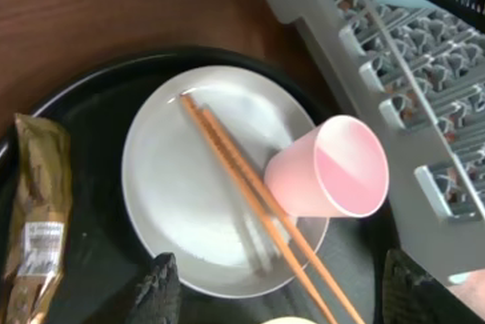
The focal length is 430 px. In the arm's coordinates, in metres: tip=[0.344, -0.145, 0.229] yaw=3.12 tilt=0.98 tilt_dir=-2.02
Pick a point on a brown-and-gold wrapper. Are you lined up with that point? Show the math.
Brown-and-gold wrapper: pixel (41, 198)
Where the gripper would land if it went straight down: (91, 290)
Offset right in the picture ≈ -0.042 m
Offset up in the picture ≈ 0.050 m
Picture right, in the arm's axes = (cos(yaw), sin(yaw)) = (cos(3.12), sin(3.12)) = (-1.000, 0.022)
Picture up, in the arm's axes = (-sin(yaw), cos(yaw)) = (-0.022, -1.000)
Move = offset right * picture right + offset up * picture up = -0.042 * (-1.000, 0.022) + 0.050 * (-0.022, -1.000) = (0.041, -0.051) m
Goal = tip + move = (0.344, -0.145) + (0.041, -0.051) = (0.385, -0.196) m
Length of the move = sqrt(0.041^2 + (-0.051)^2) = 0.065 m
Lined up (within 0.02 m)? 0.065 >= 0.02, so no
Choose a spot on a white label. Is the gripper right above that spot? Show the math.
White label: pixel (41, 232)
Where the gripper would land if it went straight down: (91, 290)
Offset right in the picture ≈ -0.038 m
Offset up in the picture ≈ 0.030 m
Picture right, in the arm's axes = (cos(yaw), sin(yaw)) = (cos(3.12), sin(3.12)) = (-1.000, 0.022)
Picture up, in the arm's axes = (-sin(yaw), cos(yaw)) = (-0.022, -1.000)
Move = offset right * picture right + offset up * picture up = -0.038 * (-1.000, 0.022) + 0.030 * (-0.022, -1.000) = (0.037, -0.031) m
Goal = tip + move = (0.344, -0.145) + (0.037, -0.031) = (0.381, -0.176) m
Length of the move = sqrt(0.037^2 + (-0.031)^2) = 0.048 m
Lined up (within 0.02 m)? 0.048 >= 0.02, so no
